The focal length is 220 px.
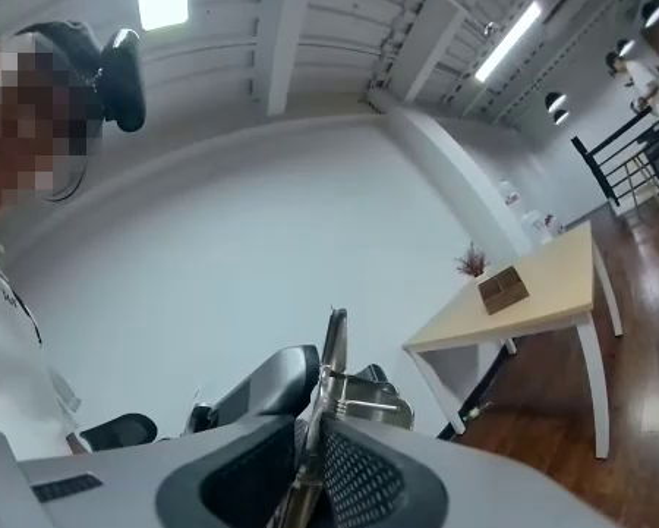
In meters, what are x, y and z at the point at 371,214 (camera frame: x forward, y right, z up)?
(1.501, 0.280, 0.332)

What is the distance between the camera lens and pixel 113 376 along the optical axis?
0.628 m

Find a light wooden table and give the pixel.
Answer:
(546, 288)

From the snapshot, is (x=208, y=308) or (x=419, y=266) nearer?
(x=208, y=308)

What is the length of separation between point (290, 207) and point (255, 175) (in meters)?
0.320

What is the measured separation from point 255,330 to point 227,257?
397 millimetres

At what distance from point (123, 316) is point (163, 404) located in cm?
44.8

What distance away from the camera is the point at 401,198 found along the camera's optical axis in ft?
5.574

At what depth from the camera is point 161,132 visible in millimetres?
1126

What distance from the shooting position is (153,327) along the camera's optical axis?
2.577ft

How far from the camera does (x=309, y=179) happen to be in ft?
4.767

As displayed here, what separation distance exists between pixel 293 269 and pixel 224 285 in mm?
356

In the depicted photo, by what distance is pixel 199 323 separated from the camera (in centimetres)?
87.0

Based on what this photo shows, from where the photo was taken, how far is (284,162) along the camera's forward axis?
145.3 centimetres

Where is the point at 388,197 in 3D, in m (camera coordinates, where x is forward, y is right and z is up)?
(1.651, 0.442, 0.502)

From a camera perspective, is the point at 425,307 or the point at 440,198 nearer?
the point at 425,307

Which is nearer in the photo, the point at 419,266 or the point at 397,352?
the point at 397,352

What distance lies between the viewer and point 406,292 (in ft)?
4.353
